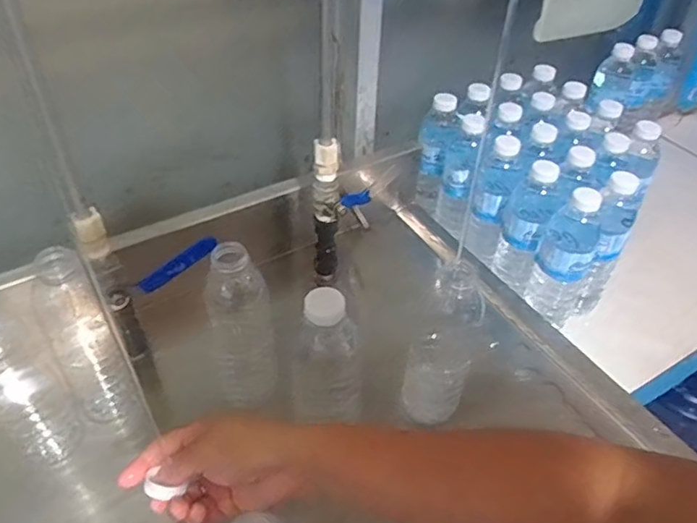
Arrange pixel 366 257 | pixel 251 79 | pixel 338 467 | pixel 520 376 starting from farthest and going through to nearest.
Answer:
pixel 366 257 > pixel 251 79 > pixel 520 376 > pixel 338 467

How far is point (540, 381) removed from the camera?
2.127 ft

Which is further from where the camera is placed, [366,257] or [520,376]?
[366,257]

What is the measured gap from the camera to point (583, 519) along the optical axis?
0.34m

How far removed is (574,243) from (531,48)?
0.34m

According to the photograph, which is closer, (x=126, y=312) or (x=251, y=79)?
(x=126, y=312)

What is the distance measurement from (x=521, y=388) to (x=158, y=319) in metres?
0.44

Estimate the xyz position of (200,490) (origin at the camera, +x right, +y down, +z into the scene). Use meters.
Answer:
(-0.115, 0.178, 0.448)

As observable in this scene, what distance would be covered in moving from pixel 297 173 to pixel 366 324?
0.23 m

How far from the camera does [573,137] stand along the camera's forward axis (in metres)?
0.76

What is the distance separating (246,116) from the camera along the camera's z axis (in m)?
0.73

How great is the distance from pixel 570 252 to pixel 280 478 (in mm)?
416

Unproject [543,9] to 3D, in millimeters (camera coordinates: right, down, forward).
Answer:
(287, -371, 847)

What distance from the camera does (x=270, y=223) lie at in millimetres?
764

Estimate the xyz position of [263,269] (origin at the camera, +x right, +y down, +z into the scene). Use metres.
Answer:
(-0.113, 0.011, 0.773)

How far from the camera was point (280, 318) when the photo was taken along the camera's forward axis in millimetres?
784

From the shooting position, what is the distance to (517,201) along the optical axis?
70.2 centimetres

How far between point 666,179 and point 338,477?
0.93 metres

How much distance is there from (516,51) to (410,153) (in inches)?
9.51

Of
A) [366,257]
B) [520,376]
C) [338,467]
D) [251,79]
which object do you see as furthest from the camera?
[366,257]

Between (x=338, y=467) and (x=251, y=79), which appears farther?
(x=251, y=79)

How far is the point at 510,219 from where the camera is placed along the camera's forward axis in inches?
27.78

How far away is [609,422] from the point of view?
61.0 cm
